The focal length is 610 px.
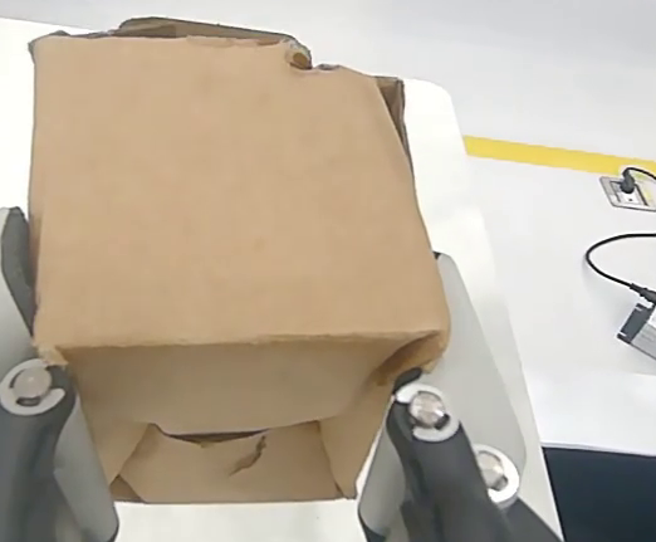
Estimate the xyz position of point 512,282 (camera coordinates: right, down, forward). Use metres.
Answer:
(0.406, 0.025, 1.409)

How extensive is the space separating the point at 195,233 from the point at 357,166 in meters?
0.037

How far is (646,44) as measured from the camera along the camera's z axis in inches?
94.98

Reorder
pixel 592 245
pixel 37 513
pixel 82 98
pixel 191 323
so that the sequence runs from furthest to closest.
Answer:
pixel 592 245 > pixel 82 98 > pixel 191 323 > pixel 37 513

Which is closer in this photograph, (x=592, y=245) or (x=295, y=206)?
(x=295, y=206)

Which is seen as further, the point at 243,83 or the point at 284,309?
the point at 243,83

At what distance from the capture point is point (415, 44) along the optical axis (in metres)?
2.181

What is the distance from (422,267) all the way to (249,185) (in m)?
0.036

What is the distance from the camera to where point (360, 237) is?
0.113 meters

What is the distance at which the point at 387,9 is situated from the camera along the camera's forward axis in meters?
2.374

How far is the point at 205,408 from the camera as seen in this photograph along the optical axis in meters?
0.114

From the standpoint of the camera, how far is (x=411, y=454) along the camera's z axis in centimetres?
8.8

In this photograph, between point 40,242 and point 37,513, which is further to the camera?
point 40,242

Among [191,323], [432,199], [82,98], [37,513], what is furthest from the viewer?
[432,199]

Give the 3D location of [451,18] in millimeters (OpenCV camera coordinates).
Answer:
(476, -976, 2387)

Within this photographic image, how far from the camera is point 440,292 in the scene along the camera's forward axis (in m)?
0.112

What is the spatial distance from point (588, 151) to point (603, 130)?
6.18 inches

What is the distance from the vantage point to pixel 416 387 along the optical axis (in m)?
0.098

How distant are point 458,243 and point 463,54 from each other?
1837 mm

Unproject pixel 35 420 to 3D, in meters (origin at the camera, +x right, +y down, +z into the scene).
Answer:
(-0.041, 0.021, 0.080)

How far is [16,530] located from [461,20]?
2576 millimetres

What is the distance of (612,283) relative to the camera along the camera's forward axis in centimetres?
144.4

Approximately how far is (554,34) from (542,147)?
0.821m
